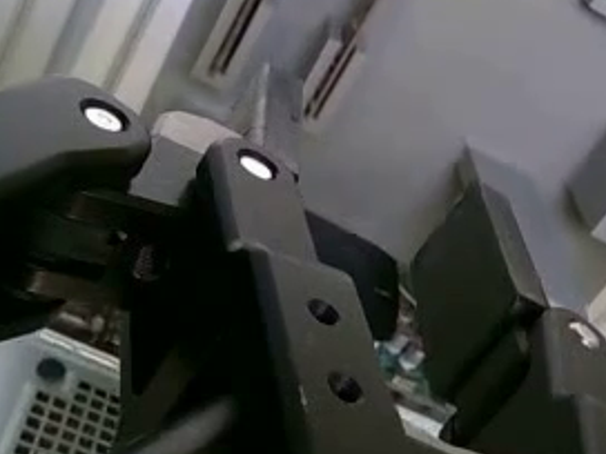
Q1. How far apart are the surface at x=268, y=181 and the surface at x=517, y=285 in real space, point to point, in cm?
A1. About 4.0 cm.

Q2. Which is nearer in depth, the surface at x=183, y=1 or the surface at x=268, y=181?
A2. The surface at x=268, y=181.

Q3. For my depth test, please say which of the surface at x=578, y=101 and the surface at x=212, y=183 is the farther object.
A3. The surface at x=578, y=101.

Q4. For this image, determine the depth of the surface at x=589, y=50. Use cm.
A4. About 31.7 cm.

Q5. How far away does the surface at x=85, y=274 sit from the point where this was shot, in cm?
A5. About 10.9 cm.

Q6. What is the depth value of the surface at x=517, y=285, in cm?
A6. About 12.6 cm.

